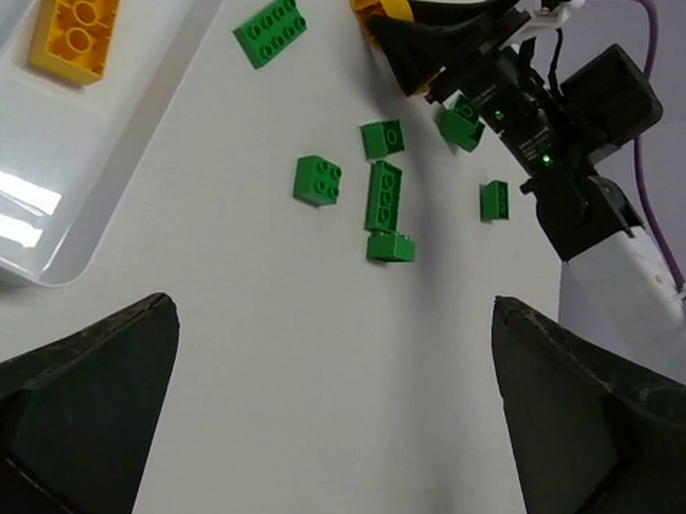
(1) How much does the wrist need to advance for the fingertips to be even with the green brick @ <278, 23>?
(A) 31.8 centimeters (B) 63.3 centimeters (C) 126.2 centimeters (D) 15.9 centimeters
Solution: (A)
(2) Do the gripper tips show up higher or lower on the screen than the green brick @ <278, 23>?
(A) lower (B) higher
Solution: (A)
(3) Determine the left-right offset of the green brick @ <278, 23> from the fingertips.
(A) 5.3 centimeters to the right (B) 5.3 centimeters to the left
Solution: (B)
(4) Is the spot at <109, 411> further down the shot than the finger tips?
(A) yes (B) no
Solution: (A)
